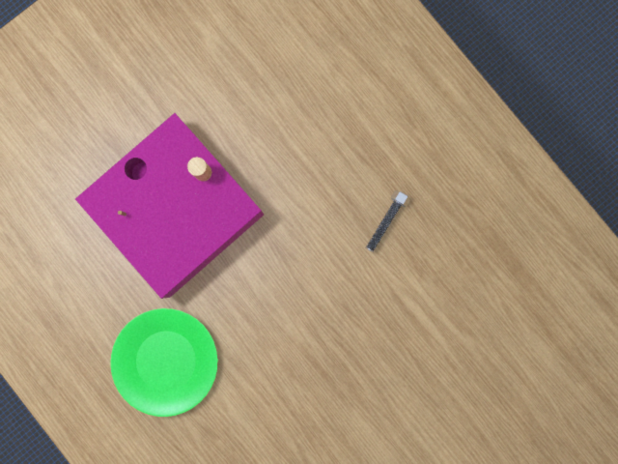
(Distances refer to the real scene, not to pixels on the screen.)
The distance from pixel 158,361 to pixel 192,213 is 24 centimetres.
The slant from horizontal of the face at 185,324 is 22 deg.
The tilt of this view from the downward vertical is 4 deg.
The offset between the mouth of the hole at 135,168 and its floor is 5 centimetres.
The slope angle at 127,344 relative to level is 22 deg.
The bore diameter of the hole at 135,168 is 3 centimetres.
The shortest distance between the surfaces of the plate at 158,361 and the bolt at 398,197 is 28 centimetres.
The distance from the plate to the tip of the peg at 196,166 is 6 centimetres.
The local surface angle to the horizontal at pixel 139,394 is 22 deg.
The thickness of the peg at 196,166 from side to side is 3 centimetres.
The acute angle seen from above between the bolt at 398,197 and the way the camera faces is 31 deg.
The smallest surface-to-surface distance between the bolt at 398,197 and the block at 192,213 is 17 centimetres.
